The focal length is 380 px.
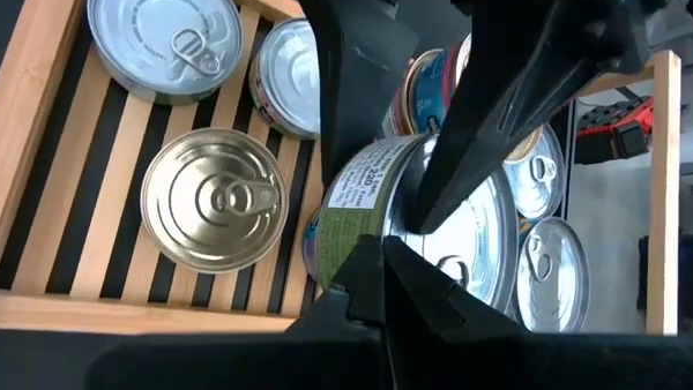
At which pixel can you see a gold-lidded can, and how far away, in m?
(211,200), 0.230 m

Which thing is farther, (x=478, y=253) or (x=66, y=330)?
(x=66, y=330)

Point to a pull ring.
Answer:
(206,61)

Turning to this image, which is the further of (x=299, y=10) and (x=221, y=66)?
(x=299, y=10)

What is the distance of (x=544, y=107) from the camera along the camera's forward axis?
0.400 feet

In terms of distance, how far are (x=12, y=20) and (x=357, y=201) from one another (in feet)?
0.803

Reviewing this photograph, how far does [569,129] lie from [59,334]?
544 millimetres

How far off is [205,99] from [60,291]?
0.504 feet

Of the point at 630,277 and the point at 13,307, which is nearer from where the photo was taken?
the point at 13,307

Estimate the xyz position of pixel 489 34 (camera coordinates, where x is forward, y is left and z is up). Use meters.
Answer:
(0.106, -0.041, 0.046)

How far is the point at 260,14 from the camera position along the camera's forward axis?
29.2 cm

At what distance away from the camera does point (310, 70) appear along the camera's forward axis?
274mm

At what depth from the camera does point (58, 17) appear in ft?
0.682

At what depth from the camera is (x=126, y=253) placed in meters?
0.236

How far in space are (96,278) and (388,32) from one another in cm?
22.2

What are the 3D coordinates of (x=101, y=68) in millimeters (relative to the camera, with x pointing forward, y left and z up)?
(237, 161, 83)

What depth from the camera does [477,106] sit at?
11.5 cm

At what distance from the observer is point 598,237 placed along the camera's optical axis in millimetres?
2151

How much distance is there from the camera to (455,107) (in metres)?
0.120
